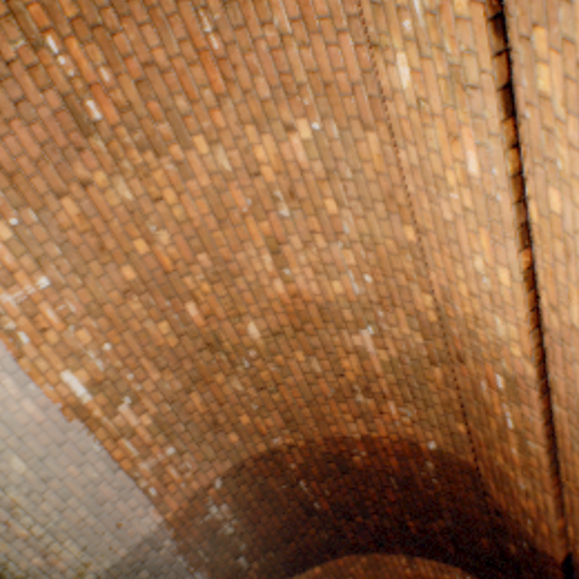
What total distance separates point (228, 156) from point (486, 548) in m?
5.25

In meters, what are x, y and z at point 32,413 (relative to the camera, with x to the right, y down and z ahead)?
(-2.03, 0.98, 5.56)

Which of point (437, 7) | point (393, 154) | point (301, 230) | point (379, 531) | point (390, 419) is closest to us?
point (437, 7)

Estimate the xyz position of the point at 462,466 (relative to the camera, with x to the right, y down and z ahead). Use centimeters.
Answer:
(159, 165, 657)

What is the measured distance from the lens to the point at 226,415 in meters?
6.57

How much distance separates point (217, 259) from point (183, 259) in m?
0.25

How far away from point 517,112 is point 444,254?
1.25 m

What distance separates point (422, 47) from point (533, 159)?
72cm

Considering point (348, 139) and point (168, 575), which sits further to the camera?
point (168, 575)

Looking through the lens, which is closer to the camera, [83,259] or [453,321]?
[453,321]

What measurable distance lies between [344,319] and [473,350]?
4.04ft

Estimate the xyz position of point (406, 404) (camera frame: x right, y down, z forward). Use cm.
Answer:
(103, 102, 627)

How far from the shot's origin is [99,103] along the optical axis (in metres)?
4.55

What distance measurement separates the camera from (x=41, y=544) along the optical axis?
6.17 meters

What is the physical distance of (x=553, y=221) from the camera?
3.43 meters

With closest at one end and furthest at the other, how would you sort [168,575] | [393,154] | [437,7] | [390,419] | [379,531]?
[437,7] < [393,154] < [390,419] < [168,575] < [379,531]

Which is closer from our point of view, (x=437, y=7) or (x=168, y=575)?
(x=437, y=7)

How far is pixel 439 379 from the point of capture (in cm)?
573

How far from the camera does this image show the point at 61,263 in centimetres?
512

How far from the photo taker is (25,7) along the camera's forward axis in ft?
13.6

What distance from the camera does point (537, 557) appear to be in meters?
6.29

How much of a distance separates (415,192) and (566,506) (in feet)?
9.51

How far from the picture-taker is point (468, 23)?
297cm
